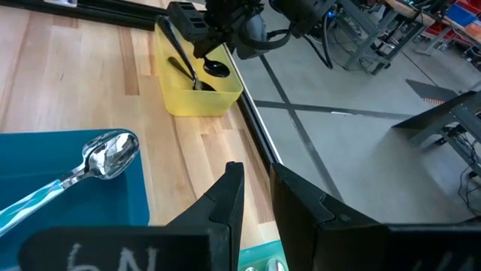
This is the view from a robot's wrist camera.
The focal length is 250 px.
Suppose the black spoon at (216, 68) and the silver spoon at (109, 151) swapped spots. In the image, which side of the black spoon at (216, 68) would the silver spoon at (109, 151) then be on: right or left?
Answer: Right
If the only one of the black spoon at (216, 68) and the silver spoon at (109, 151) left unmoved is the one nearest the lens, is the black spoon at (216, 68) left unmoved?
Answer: No
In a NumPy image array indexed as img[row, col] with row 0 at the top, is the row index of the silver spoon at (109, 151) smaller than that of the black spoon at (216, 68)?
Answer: No
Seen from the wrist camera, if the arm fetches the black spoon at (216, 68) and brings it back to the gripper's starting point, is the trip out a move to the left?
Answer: Yes
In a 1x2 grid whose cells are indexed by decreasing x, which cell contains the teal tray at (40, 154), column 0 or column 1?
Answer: Column 1
